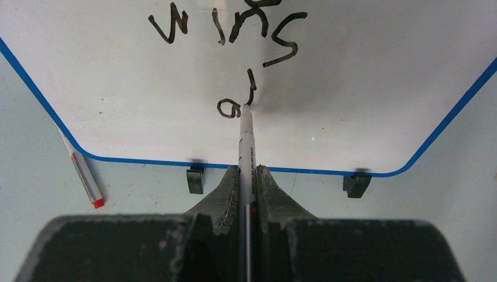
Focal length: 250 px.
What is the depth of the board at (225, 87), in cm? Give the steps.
Real size ≈ 29.3 cm
Edge pixels: (31, 87), (470, 87)
Size in the image = 470 − 31 = 439 px
Depth = focal length × real size / size in the image = 250 × 29.3 / 439 = 16.7 cm
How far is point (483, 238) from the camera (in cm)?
25.8
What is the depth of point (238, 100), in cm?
17.6
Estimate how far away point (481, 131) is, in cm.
25.7
